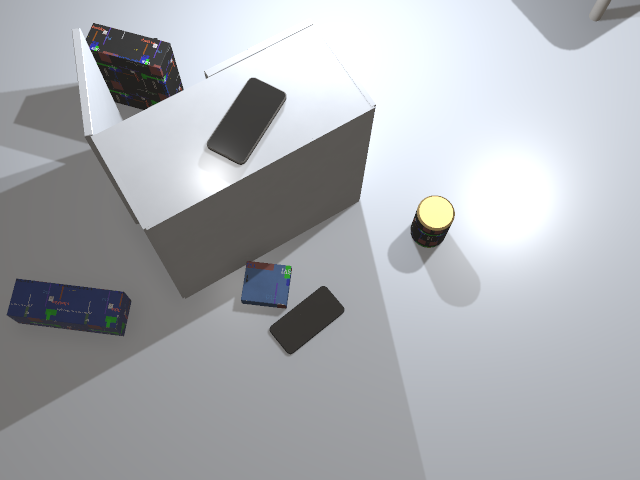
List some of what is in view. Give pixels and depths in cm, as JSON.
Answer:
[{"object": "phone", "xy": [306, 319], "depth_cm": 152.0}]

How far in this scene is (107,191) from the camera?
63.52 inches

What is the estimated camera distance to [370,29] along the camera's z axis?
175.9cm

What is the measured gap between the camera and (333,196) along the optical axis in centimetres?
150.1

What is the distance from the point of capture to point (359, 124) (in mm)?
1267

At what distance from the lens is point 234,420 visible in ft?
4.79

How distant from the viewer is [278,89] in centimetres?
124.1

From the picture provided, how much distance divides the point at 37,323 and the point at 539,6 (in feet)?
4.29

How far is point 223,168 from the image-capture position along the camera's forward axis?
1201mm

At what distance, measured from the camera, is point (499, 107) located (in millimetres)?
1697

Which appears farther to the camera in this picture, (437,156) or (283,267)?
(437,156)

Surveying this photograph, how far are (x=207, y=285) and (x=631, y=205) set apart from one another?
0.90m

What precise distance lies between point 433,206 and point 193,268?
47.6cm

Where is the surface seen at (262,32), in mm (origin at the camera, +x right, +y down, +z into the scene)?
(-131, -473, 1751)

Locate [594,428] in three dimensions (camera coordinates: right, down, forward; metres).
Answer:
(0.524, 0.360, 1.466)

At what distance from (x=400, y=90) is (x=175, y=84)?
0.49 m

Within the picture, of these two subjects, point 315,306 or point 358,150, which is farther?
point 315,306

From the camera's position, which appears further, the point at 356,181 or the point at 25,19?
the point at 25,19
